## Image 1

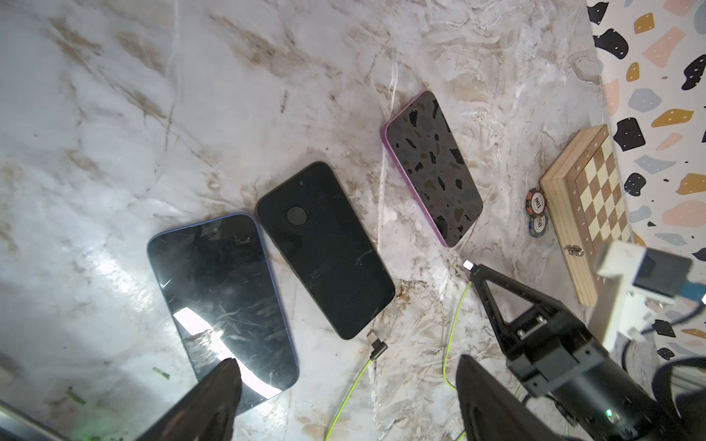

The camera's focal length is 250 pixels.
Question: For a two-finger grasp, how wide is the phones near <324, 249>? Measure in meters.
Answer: 0.070 meters

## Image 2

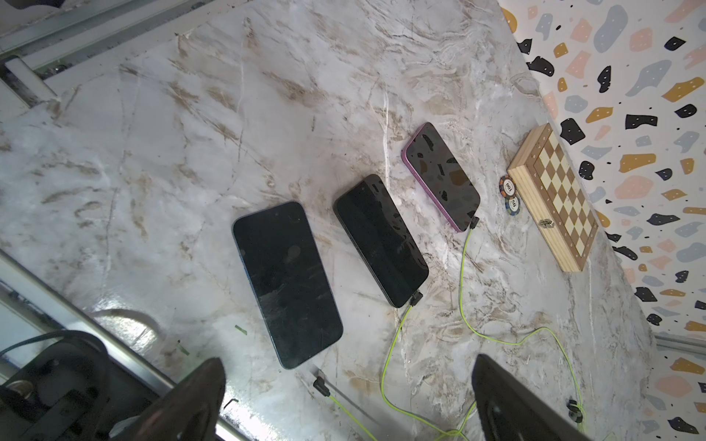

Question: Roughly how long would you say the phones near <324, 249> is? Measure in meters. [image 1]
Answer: 0.144 meters

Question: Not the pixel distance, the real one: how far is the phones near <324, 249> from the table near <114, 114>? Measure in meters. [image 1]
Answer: 0.161 meters

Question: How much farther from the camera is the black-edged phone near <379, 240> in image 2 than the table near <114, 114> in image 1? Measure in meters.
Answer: 0.137 meters

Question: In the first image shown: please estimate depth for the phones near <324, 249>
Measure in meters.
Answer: 0.213 meters

